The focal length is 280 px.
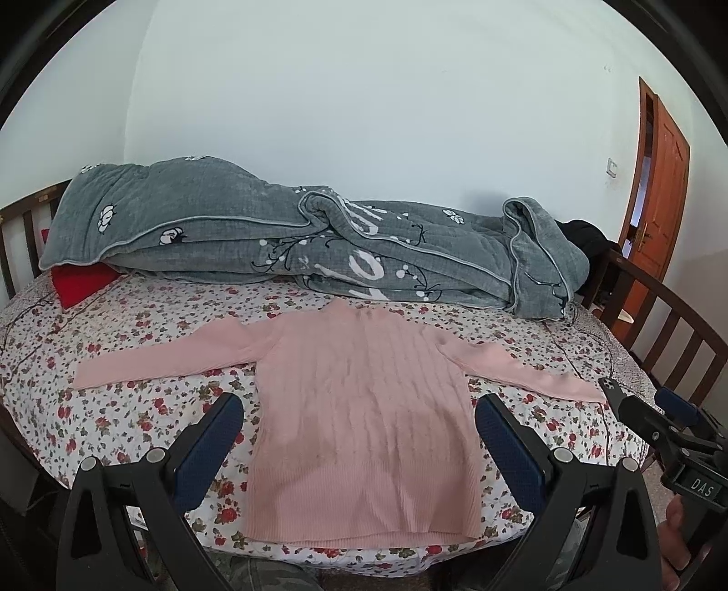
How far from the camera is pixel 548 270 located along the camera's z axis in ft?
2.305

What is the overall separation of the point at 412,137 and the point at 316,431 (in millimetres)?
926

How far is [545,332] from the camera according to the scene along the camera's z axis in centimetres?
73.4

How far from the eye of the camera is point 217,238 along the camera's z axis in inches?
23.73

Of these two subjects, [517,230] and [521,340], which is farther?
[517,230]

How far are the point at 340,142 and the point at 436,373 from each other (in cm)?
78.1

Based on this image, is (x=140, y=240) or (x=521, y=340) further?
(x=521, y=340)

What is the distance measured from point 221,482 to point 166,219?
591mm

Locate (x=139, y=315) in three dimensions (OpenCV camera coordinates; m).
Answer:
(-0.533, -0.001, 0.524)

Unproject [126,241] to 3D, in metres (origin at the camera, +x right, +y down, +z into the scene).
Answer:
(-0.598, -0.191, 0.514)

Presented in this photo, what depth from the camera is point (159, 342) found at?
474mm

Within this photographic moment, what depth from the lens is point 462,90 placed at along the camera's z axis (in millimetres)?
700

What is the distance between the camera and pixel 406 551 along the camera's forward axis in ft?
0.898

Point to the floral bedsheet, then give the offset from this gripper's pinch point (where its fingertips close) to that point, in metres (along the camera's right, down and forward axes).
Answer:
(137,409), offset (-0.367, 0.120, 0.205)

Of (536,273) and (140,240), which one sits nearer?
(140,240)

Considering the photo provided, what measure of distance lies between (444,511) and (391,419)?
17.1 centimetres

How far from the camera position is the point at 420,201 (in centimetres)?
94.6

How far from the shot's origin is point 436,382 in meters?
0.503
